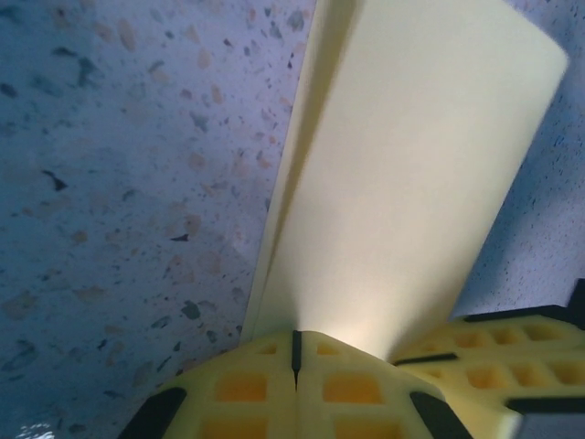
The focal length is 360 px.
| estimated depth of the spot at pixel 286,248 (centimeters) | 8 |
| deeper of the spot at pixel 428,69 and the spot at pixel 409,365 | spot at pixel 409,365 |
| est. distance the spot at pixel 515,29 to the spot at pixel 409,365 (centimeters) | 12 |
